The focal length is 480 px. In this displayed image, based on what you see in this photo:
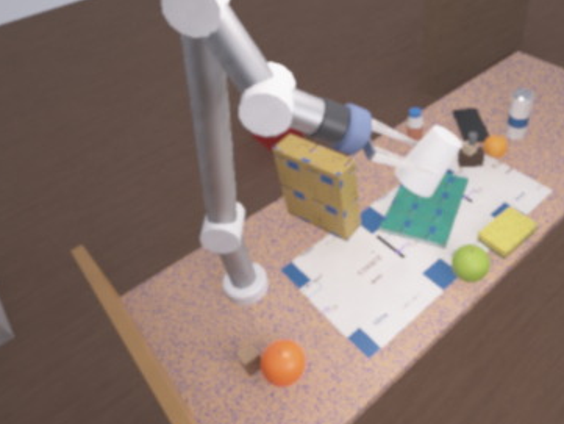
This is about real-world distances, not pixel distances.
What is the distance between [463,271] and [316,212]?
34.0 centimetres

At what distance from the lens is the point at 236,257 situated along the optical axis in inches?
35.83

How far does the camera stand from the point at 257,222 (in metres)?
1.14

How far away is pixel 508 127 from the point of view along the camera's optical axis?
3.845ft

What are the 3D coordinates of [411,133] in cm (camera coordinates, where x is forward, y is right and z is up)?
(121.1, 33.9, 20.6)

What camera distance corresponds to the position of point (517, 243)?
93.8 centimetres

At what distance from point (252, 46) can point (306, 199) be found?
0.49 m

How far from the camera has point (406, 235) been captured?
3.339 ft

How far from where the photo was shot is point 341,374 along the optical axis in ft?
2.80

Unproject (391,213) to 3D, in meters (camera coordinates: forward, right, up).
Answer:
(1.069, 0.249, -0.004)

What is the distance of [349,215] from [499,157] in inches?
17.47

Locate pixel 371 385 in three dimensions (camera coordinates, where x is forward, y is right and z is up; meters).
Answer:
(0.828, 0.154, -0.300)

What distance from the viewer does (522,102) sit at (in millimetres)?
1094

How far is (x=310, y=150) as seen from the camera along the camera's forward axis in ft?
3.20

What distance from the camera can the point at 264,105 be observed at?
59.4cm

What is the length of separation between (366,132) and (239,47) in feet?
0.66

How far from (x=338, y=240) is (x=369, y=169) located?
244 millimetres
